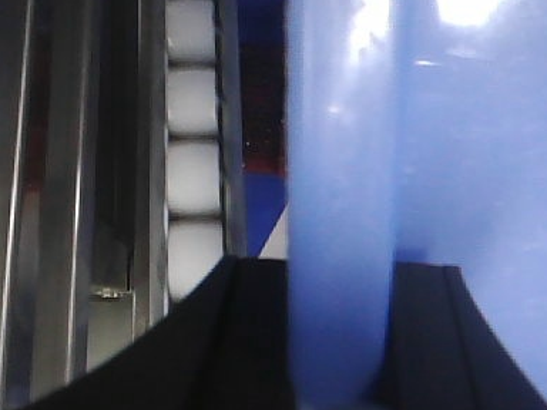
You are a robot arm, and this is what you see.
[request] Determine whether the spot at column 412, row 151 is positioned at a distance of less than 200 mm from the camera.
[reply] Yes
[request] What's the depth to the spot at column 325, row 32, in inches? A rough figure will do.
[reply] 3 in from the camera.
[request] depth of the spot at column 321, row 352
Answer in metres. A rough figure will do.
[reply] About 0.09 m from the camera.
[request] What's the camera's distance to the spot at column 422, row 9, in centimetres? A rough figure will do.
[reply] Depth: 15 cm.
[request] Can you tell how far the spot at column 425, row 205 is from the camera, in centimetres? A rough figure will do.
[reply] Depth: 16 cm.
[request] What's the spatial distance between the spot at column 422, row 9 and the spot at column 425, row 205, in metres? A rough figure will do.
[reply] Straight line: 0.05 m.
